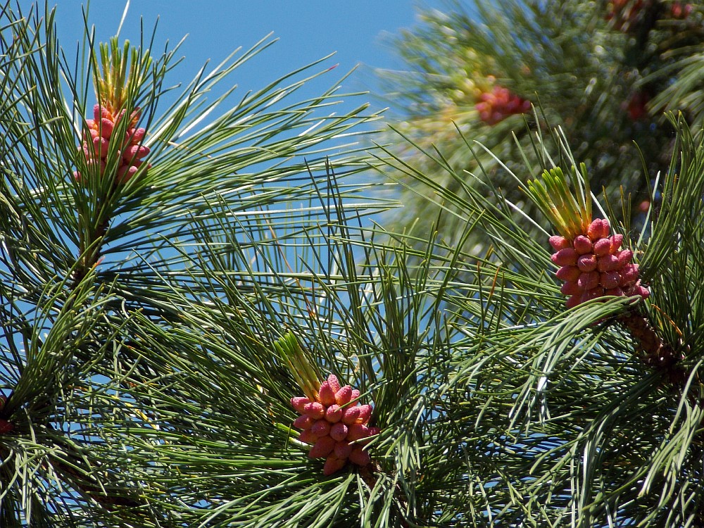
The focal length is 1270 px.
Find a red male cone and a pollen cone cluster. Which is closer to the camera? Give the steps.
Red male cone: at (113, 115), depth ≈ 61.1 cm
Pollen cone cluster: at (334, 425), depth ≈ 50.3 cm
Depths: 50.3 < 61.1
Closer to the camera: pollen cone cluster
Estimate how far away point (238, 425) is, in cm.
51.8
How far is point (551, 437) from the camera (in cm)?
52.3
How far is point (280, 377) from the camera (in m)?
0.528
